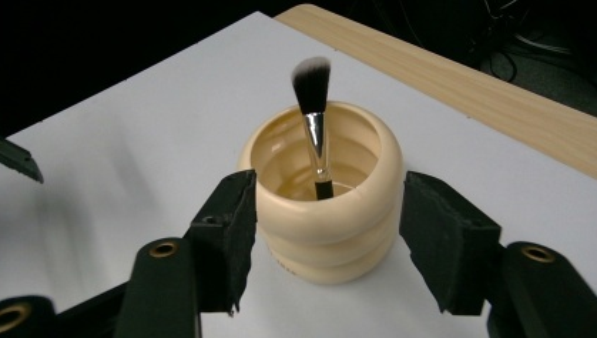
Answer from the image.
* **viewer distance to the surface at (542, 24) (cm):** 153.2
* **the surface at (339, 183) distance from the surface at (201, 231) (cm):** 20.6
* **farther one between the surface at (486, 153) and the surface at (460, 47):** surface at (460, 47)
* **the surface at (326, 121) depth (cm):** 21.5
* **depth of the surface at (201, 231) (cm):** 7.0
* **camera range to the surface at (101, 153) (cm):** 37.9
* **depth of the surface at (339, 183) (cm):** 26.8
